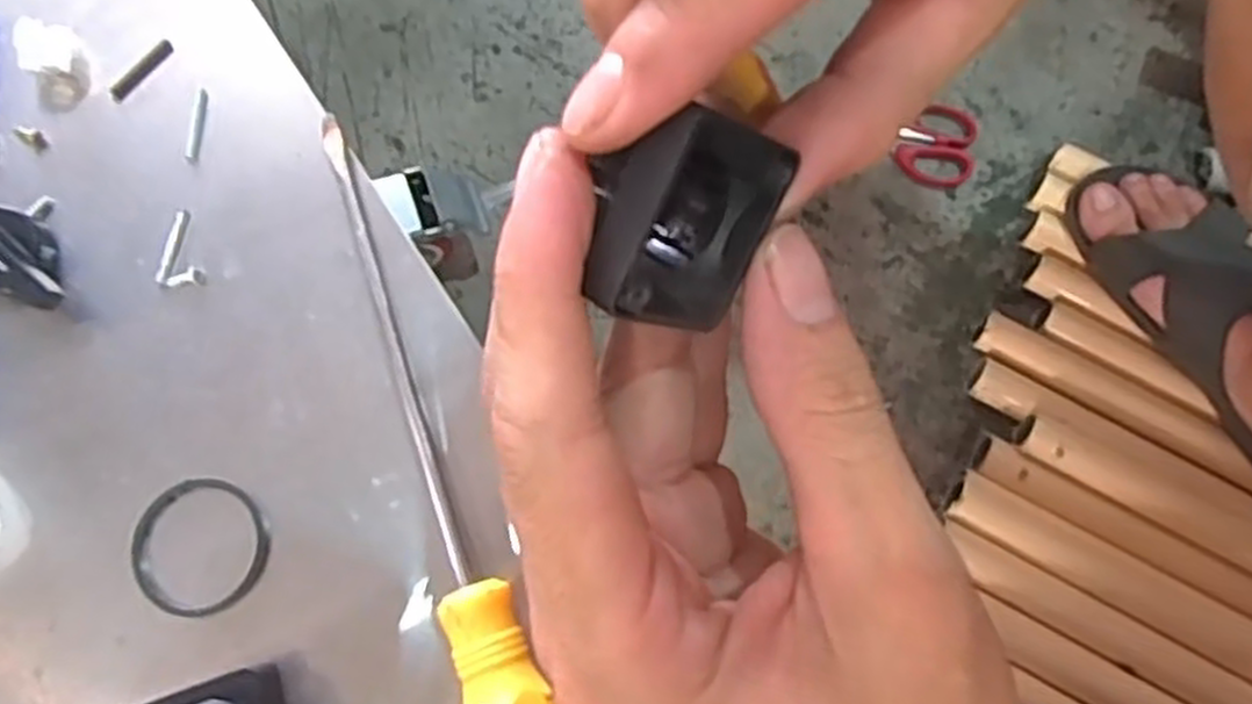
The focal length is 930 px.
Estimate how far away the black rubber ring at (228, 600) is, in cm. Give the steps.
Opposite edges: (130, 547), (271, 547)
Actual size ≈ 3.7 cm
Size in pixels = 271 − 130 = 141 px
Distance = focal length × actual size / size in pixels = 930 × 3.7 / 141 = 24.4 cm
